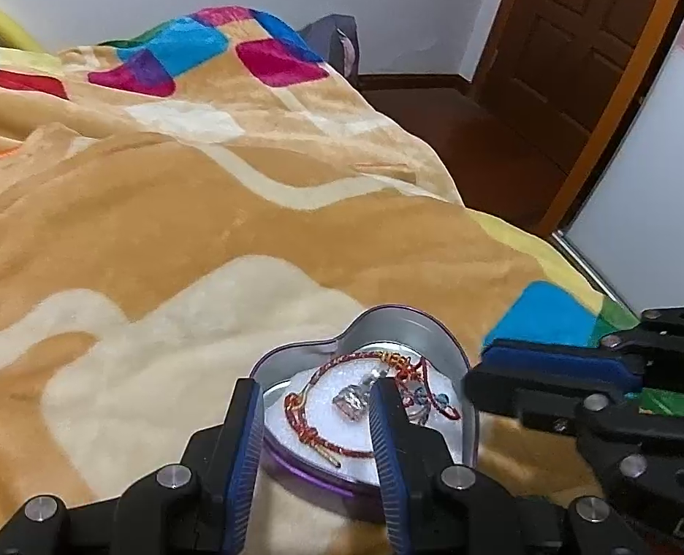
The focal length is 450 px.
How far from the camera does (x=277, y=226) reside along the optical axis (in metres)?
0.26

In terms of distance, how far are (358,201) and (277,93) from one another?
0.34 meters

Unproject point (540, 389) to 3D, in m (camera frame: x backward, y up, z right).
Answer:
(-0.128, -0.035, 0.062)

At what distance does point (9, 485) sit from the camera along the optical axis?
0.438 feet

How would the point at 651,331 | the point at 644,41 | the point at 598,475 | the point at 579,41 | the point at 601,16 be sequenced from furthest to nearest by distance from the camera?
the point at 579,41
the point at 601,16
the point at 644,41
the point at 651,331
the point at 598,475

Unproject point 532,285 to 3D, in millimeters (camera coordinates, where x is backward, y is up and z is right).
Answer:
(-287, -5, 130)

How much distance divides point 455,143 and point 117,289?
66.09 inches

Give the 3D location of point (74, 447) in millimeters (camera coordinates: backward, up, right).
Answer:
(-156, -72, -112)

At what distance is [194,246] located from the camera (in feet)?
0.77

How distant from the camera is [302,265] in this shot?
0.26 m

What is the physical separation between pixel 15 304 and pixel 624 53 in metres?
1.90

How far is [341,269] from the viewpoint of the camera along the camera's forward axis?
0.27 meters

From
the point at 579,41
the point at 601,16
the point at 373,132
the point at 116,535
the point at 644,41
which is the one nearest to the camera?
the point at 116,535

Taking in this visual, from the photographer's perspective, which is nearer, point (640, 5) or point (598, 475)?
point (598, 475)

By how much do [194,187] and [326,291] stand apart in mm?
102

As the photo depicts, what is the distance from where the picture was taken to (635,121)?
0.92 m

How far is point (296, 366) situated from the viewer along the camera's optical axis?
193 millimetres

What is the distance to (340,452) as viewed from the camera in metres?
0.17

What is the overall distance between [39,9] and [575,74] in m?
1.92

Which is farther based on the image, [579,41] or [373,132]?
[579,41]

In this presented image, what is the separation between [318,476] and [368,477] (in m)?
0.02

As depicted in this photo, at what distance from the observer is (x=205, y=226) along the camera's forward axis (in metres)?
0.24

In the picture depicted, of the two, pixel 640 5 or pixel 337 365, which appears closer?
pixel 337 365
